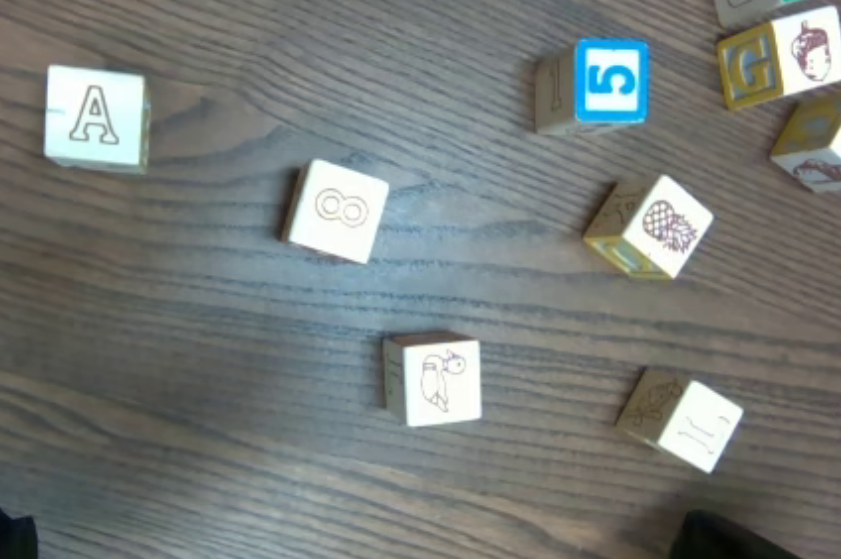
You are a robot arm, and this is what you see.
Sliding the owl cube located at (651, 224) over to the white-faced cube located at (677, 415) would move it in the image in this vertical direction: down.
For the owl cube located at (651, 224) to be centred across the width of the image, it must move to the left.
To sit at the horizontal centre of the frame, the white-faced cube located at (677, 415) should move left.
